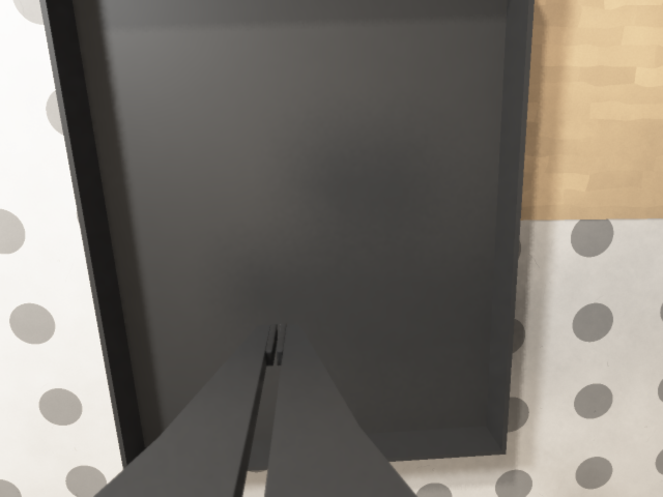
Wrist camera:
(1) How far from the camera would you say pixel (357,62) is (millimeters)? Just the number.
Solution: 209
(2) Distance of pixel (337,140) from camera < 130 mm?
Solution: No
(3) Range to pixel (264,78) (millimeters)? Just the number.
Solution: 209
